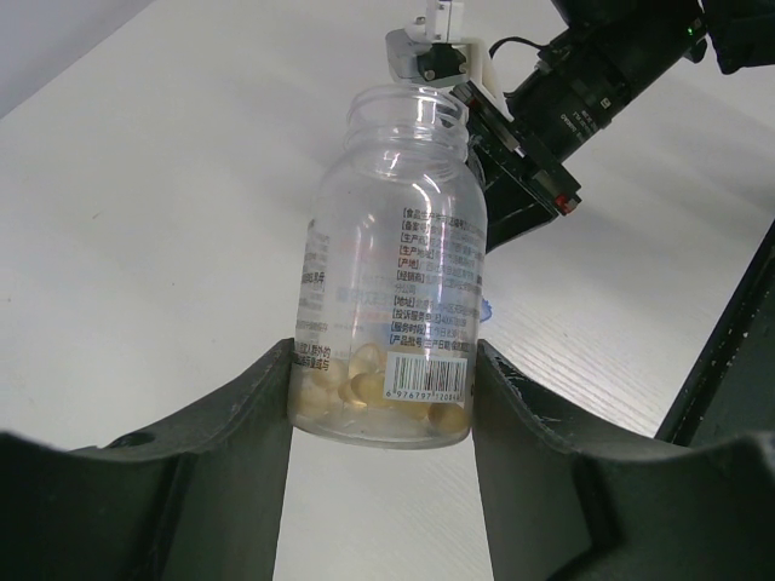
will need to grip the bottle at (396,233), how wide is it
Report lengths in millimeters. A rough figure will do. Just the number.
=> 49
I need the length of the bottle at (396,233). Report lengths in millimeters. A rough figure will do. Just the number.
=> 93
